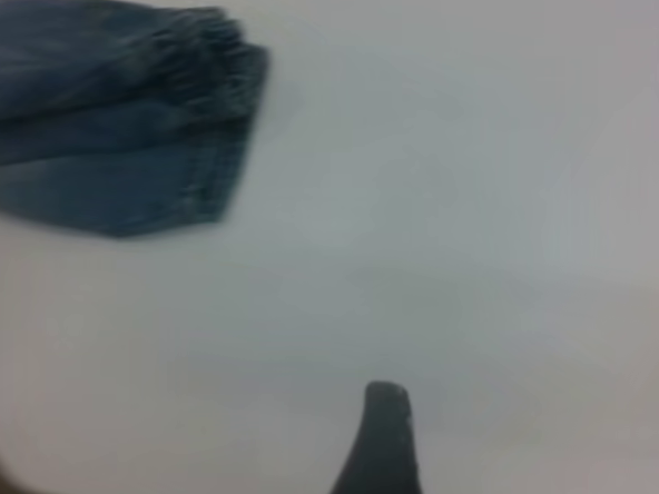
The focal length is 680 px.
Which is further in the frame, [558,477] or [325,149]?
[325,149]

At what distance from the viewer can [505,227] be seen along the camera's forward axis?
510mm

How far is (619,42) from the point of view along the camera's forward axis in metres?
0.617

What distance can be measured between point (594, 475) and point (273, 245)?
26.0 cm

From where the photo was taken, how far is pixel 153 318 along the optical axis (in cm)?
46.7

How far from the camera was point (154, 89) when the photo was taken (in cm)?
53.6

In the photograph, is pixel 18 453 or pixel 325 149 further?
pixel 325 149

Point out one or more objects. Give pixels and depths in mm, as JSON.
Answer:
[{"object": "pants", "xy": [108, 119], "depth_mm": 556}]

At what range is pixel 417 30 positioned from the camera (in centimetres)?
63.0

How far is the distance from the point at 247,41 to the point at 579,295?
0.364m

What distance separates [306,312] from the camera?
0.471 meters

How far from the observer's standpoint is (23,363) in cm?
44.9

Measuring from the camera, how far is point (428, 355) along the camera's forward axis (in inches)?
17.88

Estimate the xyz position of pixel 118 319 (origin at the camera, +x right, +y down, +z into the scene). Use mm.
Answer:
(-145, 50, 466)

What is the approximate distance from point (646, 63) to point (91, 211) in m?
0.485

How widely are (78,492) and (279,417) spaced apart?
0.126m

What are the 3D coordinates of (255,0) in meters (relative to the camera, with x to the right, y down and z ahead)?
(-0.071, -0.238, 0.657)
